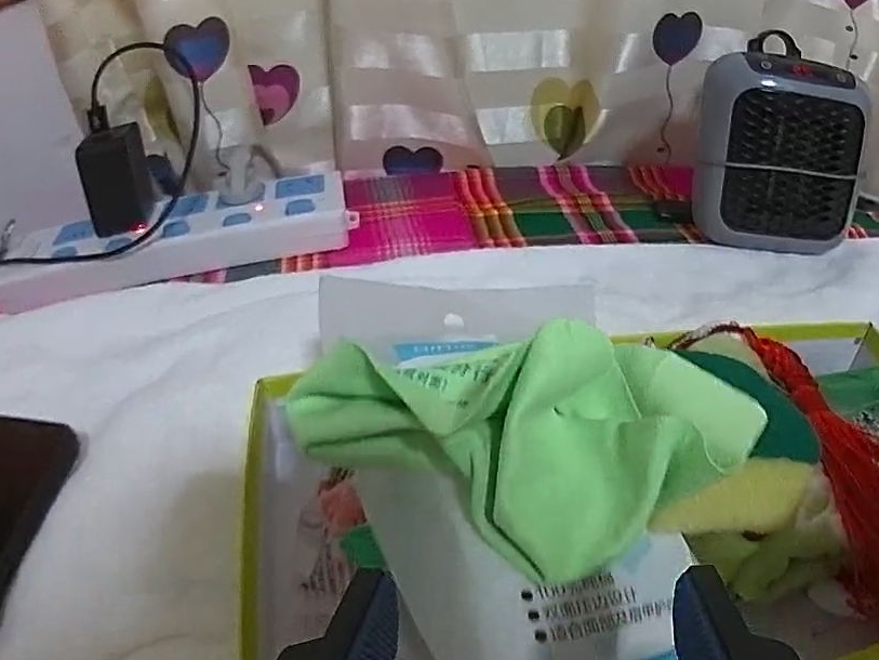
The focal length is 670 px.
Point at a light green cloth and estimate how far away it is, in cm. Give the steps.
Location: (565, 434)
Edge pixels: (469, 516), (575, 321)
Size in pixels = sqrt((575 - 469)^2 + (516 - 321)^2) = 222 px
Physical size: about 5.4 cm
Distance = focal length * physical size / size in pixels = 670 * 5.4 / 222 = 16.3 cm
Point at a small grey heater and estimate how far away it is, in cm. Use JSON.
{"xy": [782, 122], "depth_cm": 36.8}
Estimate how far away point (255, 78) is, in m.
0.412
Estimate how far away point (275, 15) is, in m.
0.380
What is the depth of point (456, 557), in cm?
15.3
